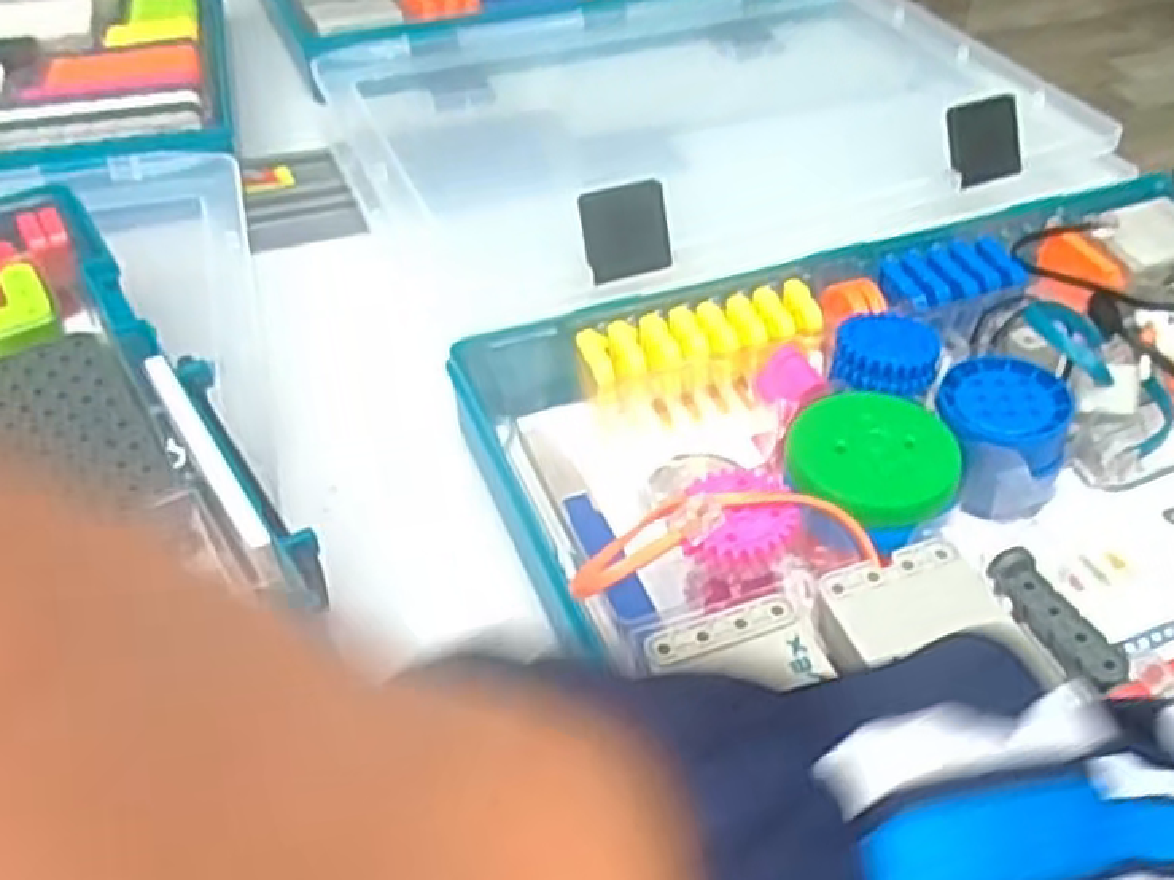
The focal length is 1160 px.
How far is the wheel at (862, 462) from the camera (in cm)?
40.7
